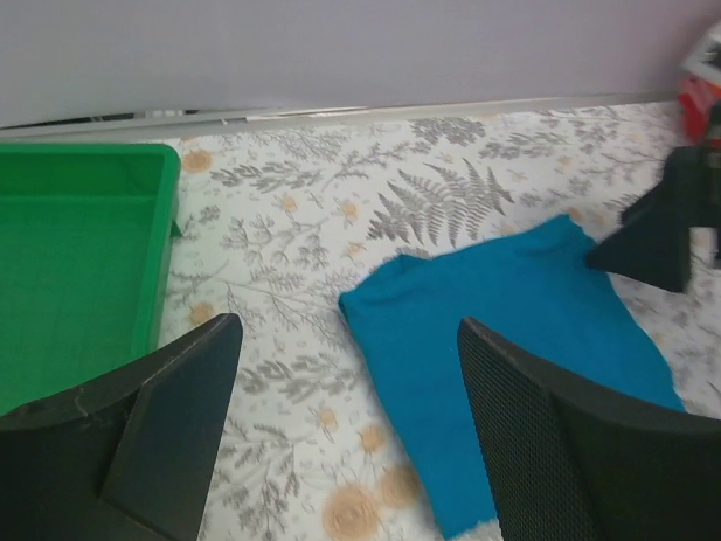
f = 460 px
| the spot at 67,376 depth (from camera) (cm) | 35 |
| distance from camera to the spot at 539,385 (cm) | 9 |
| the spot at 98,261 distance to camera (cm) | 39 |
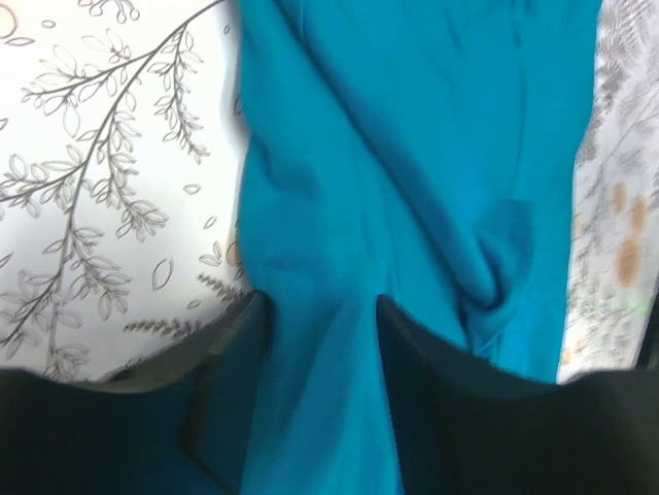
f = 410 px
| the spot at 93,151 depth (from camera) (cm) | 12 |
| distance from camera to the spot at 484,451 (cm) | 6 |
| the spot at 43,43 distance to camera (cm) | 11 |
